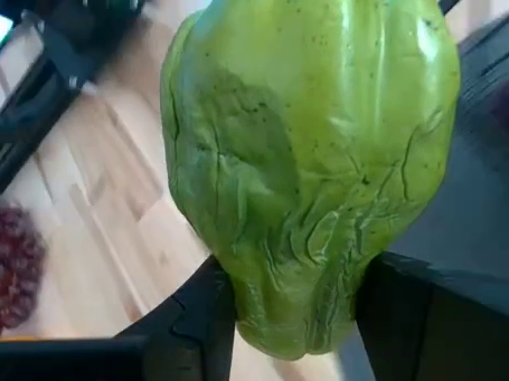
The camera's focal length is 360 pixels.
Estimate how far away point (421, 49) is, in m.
0.065
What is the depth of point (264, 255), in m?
0.078
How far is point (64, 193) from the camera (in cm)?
40.2
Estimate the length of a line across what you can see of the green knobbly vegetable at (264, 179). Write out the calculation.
Physical span ≈ 6.0 cm
Endpoints: (169, 179), (441, 179)
Span in the image = 441 − 169 = 272 px
